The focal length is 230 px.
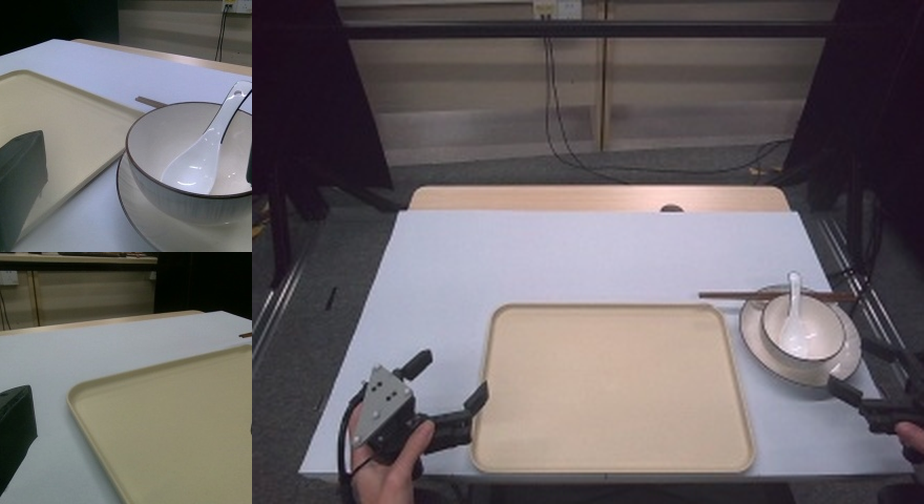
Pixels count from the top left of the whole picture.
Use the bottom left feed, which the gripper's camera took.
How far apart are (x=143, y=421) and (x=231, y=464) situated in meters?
0.091

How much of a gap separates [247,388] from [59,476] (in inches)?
10.48

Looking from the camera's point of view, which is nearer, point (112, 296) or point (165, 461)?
point (165, 461)

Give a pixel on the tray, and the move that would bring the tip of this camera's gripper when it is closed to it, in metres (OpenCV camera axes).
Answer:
(192, 409), offset (0.071, 0.030, 0.155)

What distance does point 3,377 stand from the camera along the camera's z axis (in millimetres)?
303

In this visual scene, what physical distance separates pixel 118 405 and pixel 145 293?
1.639 meters

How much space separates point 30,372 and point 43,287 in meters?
1.265

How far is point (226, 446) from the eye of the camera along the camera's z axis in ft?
0.731

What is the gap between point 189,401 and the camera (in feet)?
0.924

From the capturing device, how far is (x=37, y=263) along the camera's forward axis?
4.184ft

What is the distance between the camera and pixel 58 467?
19.1 cm

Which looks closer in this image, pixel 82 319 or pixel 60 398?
pixel 60 398

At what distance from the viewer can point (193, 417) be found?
0.257 metres

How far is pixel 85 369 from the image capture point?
33.7 cm

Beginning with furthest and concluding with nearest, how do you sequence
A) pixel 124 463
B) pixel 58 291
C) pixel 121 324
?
pixel 58 291 → pixel 121 324 → pixel 124 463

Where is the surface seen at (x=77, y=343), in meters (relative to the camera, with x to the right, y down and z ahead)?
(-0.089, -0.062, 0.413)

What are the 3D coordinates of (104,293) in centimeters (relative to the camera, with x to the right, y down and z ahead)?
(-15.2, -59.3, 159.5)

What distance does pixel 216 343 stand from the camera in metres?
0.462
